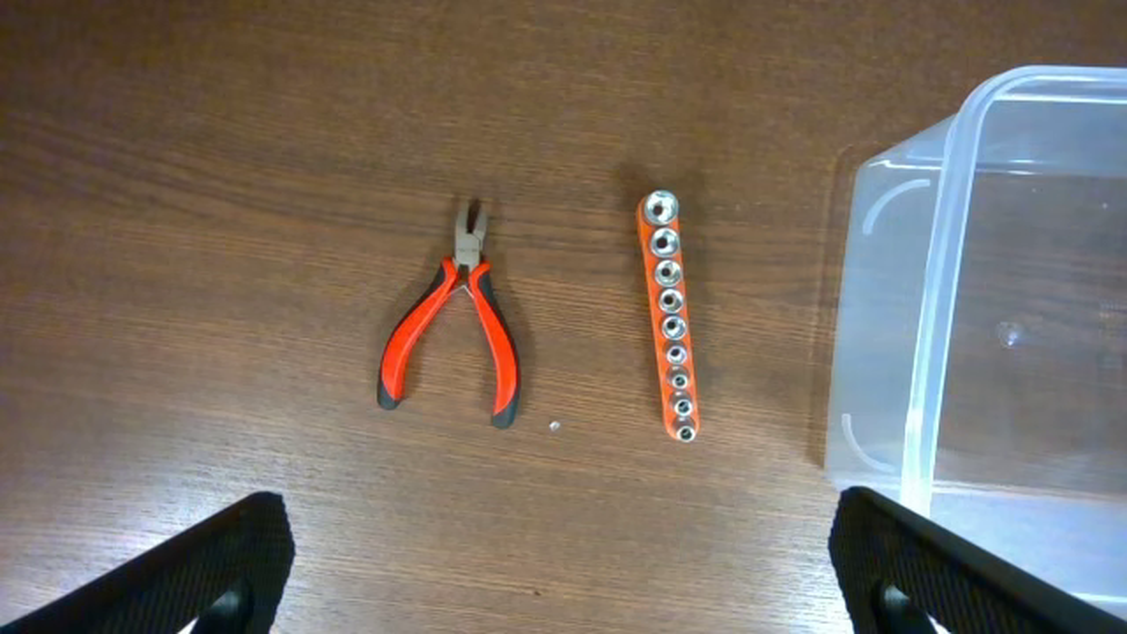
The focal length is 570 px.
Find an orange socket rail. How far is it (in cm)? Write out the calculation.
Position in the image: (659, 226)
Edge pixels: (655, 193), (680, 441)
Size in the image = sqrt((680 - 655)^2 + (441 - 193)^2) = 249 px
Physical size ≈ 12.0 cm
Depth = focal length * physical size / size in the image = 570 * 12.0 / 249 = 27.5 cm
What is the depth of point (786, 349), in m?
0.287
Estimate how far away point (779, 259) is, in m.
0.284
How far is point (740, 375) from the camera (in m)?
0.289
